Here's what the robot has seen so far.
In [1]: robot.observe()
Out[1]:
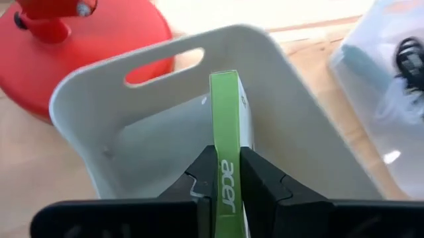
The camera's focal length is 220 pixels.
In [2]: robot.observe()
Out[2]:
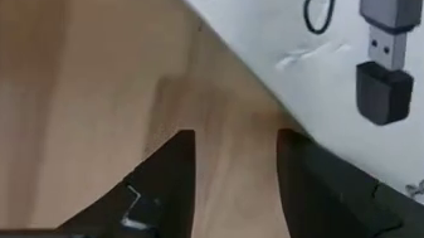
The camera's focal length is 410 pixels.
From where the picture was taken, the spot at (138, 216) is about 6.4 centimeters away.
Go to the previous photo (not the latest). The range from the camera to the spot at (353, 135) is 23.2 centimeters.
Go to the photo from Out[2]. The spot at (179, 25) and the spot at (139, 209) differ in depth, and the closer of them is the spot at (139, 209).
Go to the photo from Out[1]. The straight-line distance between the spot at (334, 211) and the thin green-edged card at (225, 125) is 6.4 centimeters.
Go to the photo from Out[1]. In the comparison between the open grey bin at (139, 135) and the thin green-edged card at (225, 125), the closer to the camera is the thin green-edged card.
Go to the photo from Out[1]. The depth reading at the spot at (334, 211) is 3.7 centimeters.
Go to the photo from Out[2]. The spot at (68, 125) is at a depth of 13.1 centimeters.
